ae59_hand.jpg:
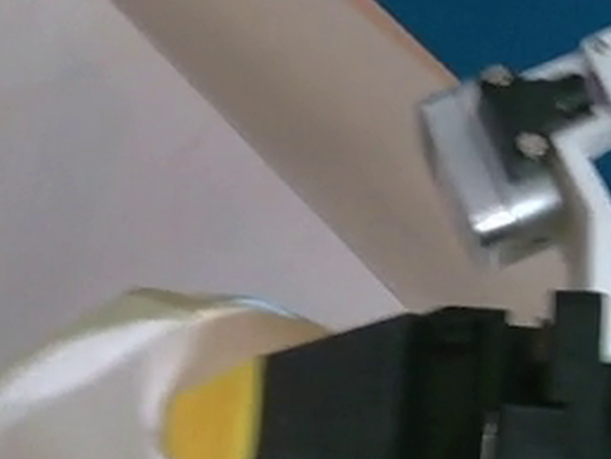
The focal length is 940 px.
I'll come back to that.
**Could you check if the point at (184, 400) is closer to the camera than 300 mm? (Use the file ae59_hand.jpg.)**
yes

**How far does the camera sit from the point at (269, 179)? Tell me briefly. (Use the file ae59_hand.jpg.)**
674 mm, roughly.

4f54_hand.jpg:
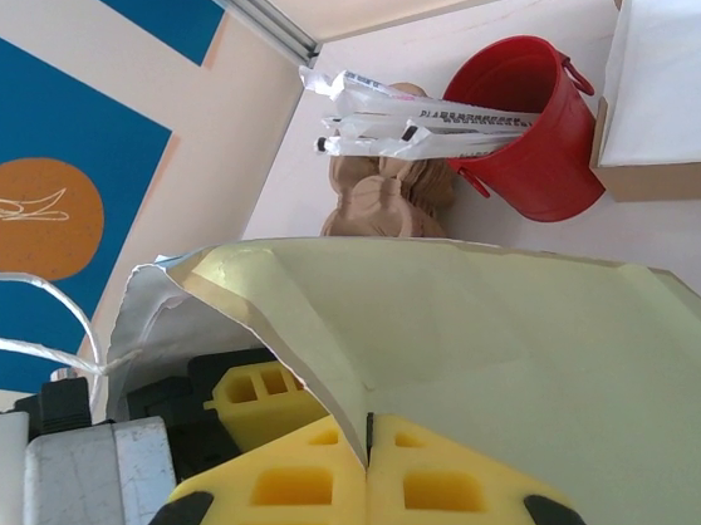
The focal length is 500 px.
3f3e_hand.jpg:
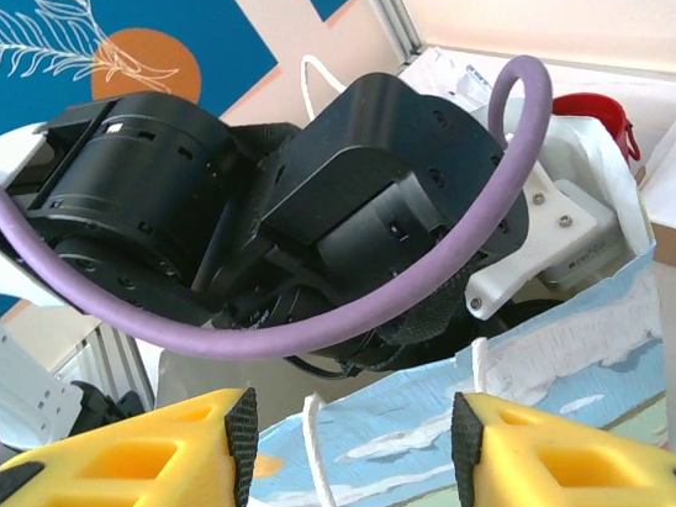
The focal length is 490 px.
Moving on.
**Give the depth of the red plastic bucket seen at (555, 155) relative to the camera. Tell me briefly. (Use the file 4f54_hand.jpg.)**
330 mm or so.

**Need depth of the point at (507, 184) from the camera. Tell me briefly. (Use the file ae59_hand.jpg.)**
The depth is 222 mm.

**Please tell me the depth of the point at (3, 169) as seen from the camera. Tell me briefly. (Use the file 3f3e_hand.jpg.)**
The depth is 183 mm.

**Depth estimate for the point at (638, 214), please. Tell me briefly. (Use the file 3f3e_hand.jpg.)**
I'd estimate 173 mm.

